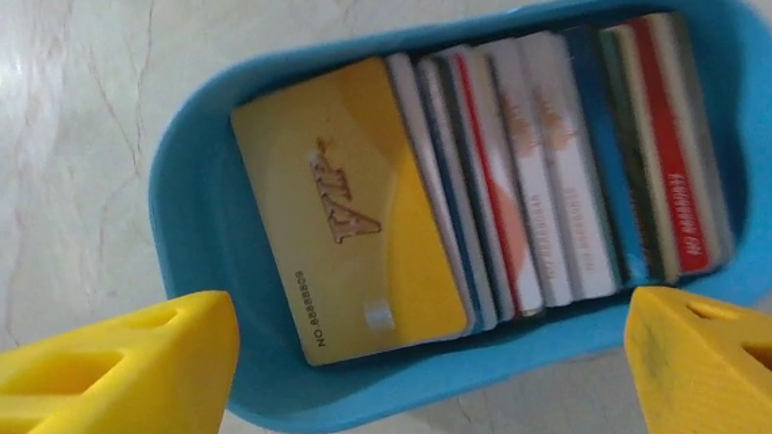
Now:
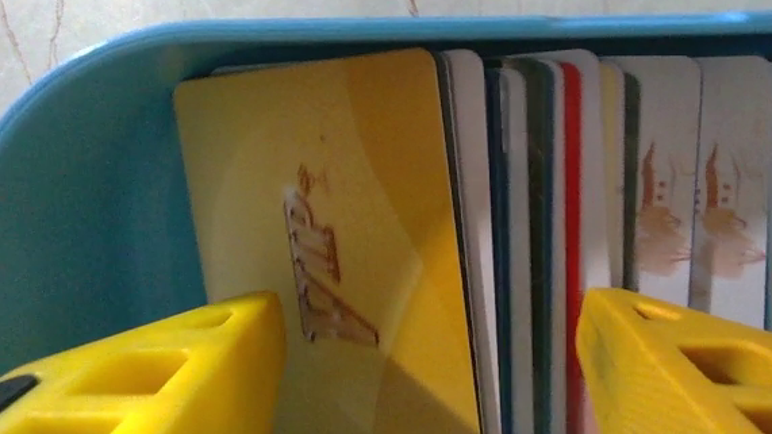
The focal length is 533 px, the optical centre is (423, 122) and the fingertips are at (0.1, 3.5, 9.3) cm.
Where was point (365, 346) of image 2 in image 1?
[374, 234]
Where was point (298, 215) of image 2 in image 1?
[320, 167]
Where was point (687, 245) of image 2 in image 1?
[535, 136]
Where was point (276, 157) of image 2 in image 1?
[301, 137]
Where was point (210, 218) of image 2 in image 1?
[263, 185]
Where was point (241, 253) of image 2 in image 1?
[288, 199]
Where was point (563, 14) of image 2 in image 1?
[441, 21]
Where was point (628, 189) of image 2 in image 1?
[502, 114]
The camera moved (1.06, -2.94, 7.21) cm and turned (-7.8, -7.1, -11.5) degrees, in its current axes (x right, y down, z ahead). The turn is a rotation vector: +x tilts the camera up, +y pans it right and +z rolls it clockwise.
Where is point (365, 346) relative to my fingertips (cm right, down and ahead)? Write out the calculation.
Same point in image 1: (374, 234)
Lens distortion: small
Without the rotation = (374, 234) rotated by (7.8, 7.1, 11.5) degrees = (426, 155)
Disparity in y = 155 - 346 = -191 px
Pixels from centre = 155 - 122 = 33 px
Depth = (focal length * move down - pixels from centre * move ahead) / disparity = (533 * (-2.94) - 33 * 7.21) / (-191) = (-1567.02 - 237.93) / (-191) = -1804.95 / (-191) = 9.5 cm
Right of the camera = (x - centre x) * depth / focal length = (365 - 423) * 9.5 / 533 = -1.0 cm
Down from the camera = (y - centre y) * depth / focal length = (346 - 122) * 9.5 / 533 = 4.0 cm
From the fingertips = (right, down, depth) - fingertips = (-1.0, 4.0, 9.5) - (0.1, 3.5, 9.3) = (-1.1, 0.5, 0.2) cm
If I closed now, would that point be between the fingertips? yes
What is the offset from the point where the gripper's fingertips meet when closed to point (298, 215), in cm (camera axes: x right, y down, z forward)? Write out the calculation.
Same point in image 1: (320, 167)
Lens distortion: small
Without the rotation = (320, 167) rotated by (7.8, 7.1, 11.5) degrees = (387, 80)
Disparity in y = 80 - 215 = -135 px
Pixels from centre = 80 - 122 = -42 px
Depth = (focal length * move down - pixels from centre * move ahead) / disparity = (533 * (-2.94) - (-42) * 7.21) / (-135) = (-1567.02 - (-302.82)) / (-135) = -1264.2 / (-135) = 9.4 cm
Right of the camera = (x - centre x) * depth / focal length = (298 - 423) * 9.4 / 533 = -2.2 cm
Down from the camera = (y - centre y) * depth / focal length = (215 - 122) * 9.4 / 533 = 1.6 cm
From the fingertips = (right, down, depth) - fingertips = (-2.2, 1.6, 9.4) - (0.1, 3.5, 9.3) = (-2.3, -1.9, 0.1) cm
If I closed now, would that point be between the fingertips? maybe
